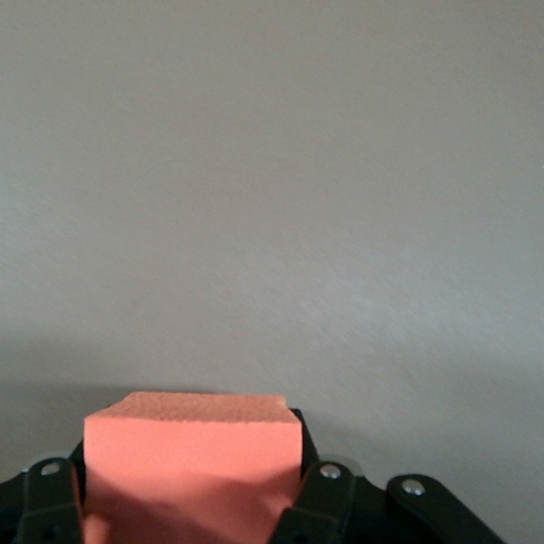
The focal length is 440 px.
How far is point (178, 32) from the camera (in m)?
0.233
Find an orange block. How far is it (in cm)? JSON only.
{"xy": [187, 467], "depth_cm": 11.9}
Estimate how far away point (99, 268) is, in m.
0.211
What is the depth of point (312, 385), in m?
0.216
